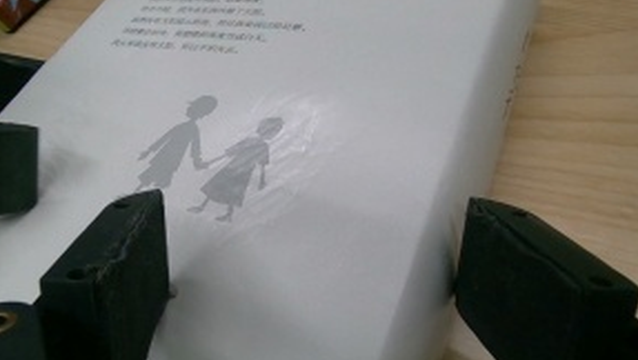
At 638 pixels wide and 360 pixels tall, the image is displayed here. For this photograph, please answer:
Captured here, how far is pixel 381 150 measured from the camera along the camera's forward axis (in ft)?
0.34

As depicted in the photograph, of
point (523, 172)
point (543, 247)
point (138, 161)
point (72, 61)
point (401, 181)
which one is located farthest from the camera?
point (72, 61)

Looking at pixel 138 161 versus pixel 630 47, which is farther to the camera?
pixel 630 47

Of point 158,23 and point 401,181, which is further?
point 158,23

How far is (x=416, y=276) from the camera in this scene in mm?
87

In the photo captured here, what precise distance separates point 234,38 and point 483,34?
76mm

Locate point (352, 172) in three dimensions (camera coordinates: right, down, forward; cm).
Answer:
(0.7, -0.1, 10.3)

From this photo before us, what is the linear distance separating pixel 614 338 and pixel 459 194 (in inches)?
1.57

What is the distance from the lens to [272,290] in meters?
0.09

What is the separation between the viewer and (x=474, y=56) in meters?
0.12

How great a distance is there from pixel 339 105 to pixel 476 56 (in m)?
0.03

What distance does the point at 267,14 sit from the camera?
6.38 inches

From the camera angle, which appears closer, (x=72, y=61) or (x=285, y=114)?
(x=285, y=114)

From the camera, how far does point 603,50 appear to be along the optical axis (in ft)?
0.58

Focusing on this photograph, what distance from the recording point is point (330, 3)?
0.16m

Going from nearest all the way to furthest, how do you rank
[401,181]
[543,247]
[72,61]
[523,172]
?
[543,247] < [401,181] < [523,172] < [72,61]

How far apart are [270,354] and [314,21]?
10.5cm

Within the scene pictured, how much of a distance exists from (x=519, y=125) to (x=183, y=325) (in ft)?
0.41

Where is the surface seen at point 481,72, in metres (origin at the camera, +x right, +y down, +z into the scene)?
(0.037, -0.024, 0.116)

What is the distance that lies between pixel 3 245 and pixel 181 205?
0.158 ft

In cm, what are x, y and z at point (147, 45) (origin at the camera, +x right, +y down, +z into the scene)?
(-6.0, -4.7, 16.8)

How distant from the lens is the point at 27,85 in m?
0.17

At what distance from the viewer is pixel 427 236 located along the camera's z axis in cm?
9.2
